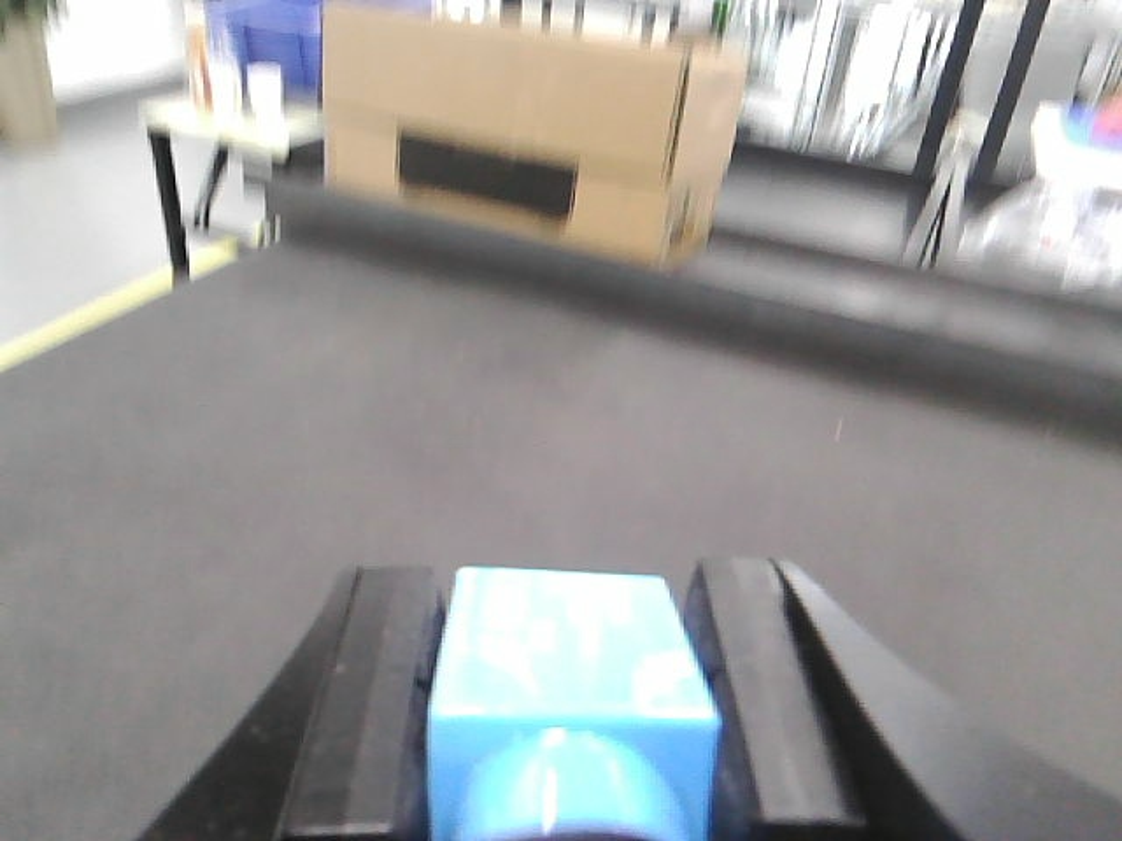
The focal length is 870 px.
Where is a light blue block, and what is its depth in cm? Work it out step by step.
Position in the image: (570, 657)
Endpoints: (428, 704), (716, 704)
Span in the image = 716 - 428 = 288 px
True span: about 2.8 cm
Depth = focal length * true span / span in the image = 870 * 2.8 / 288 = 8.5 cm
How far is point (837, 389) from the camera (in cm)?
94.3
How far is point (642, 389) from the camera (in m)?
0.92
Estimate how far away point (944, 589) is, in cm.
69.2
